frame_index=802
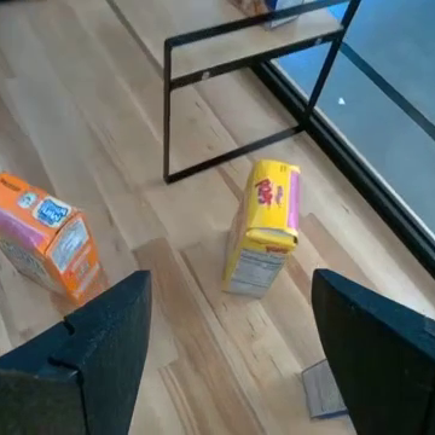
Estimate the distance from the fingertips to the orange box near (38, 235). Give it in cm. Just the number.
20.2
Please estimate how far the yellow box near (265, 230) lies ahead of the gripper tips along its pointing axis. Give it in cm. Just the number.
17.1
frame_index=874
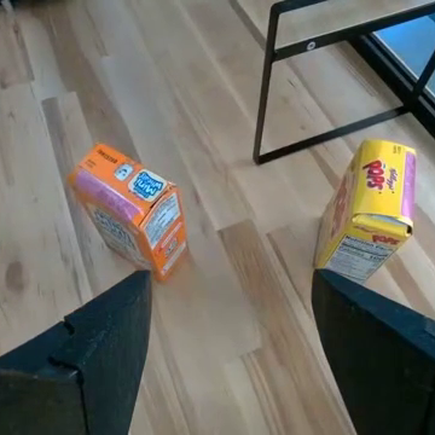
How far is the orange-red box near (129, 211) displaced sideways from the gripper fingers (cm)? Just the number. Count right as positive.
-5.8
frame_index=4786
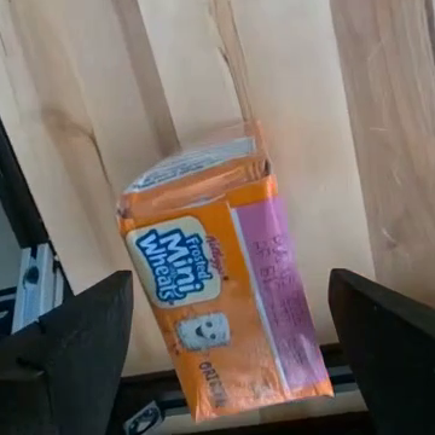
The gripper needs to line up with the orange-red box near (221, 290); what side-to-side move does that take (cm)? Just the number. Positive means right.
-0.5
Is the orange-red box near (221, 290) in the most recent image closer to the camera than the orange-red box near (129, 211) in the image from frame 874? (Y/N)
Y.
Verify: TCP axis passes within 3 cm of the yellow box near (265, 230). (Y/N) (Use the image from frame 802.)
N.
